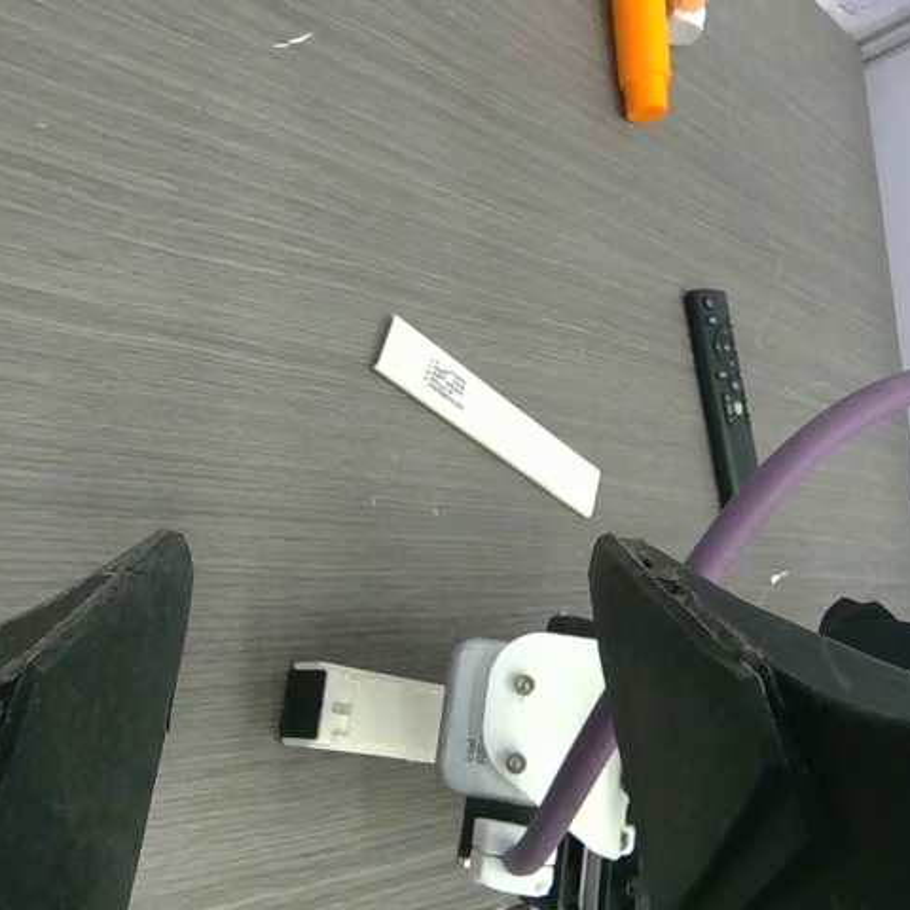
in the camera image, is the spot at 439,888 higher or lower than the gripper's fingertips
lower
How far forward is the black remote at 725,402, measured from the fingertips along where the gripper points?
27.9 cm
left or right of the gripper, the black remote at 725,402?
right
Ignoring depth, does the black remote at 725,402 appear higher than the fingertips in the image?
yes
